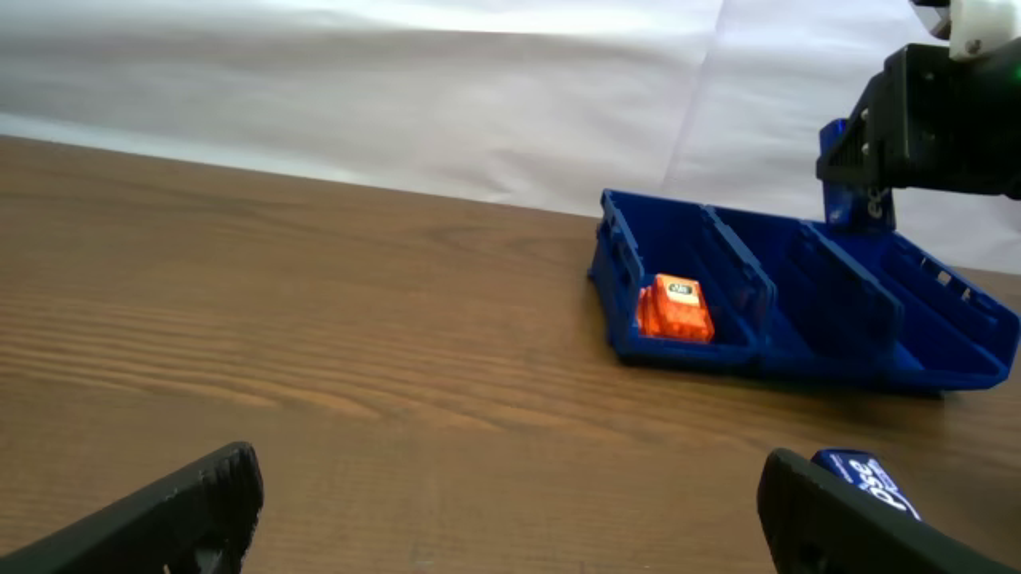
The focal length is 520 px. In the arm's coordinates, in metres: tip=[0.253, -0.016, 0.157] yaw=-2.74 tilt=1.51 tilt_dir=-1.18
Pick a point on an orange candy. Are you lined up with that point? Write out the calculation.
Orange candy: at (672, 313)
Going straight down, the gripper lands: below the image
Offset right in the image ~ 0.131 m
Offset up in the image ~ 0.266 m
Image right, in the arm's axes = (cos(yaw), sin(yaw)) = (cos(-2.74), sin(-2.74)) = (-0.920, -0.391)
Image up, in the arm's axes = (-sin(yaw), cos(yaw)) = (0.391, -0.920)
Move = offset right * image right + offset up * image up = 0.131 * (-0.920, -0.391) + 0.266 * (0.391, -0.920) = (-0.017, -0.296) m
Target = tip + move = (0.253, -0.016) + (-0.017, -0.296) = (0.236, -0.312) m
Length of the move = sqrt((-0.017)**2 + (-0.296)**2) = 0.296 m
Lined up (within 0.02 m)? 0.296 >= 0.02, so no
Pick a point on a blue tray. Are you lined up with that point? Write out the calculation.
Blue tray: at (841, 310)
Going straight down, the gripper lands: below the image
Offset right in the image ~ 0.279 m
Offset up in the image ~ 0.305 m
Image right, in the arm's axes = (cos(yaw), sin(yaw)) = (cos(-2.74), sin(-2.74)) = (-0.920, -0.391)
Image up, in the arm's axes = (-sin(yaw), cos(yaw)) = (0.391, -0.920)
Move = offset right * image right + offset up * image up = 0.279 * (-0.920, -0.391) + 0.305 * (0.391, -0.920) = (-0.137, -0.390) m
Target = tip + move = (0.253, -0.016) + (-0.137, -0.390) = (0.116, -0.406) m
Length of the move = sqrt((-0.137)**2 + (-0.390)**2) = 0.413 m
Lined up (within 0.02 m)? 0.413 >= 0.02, so no
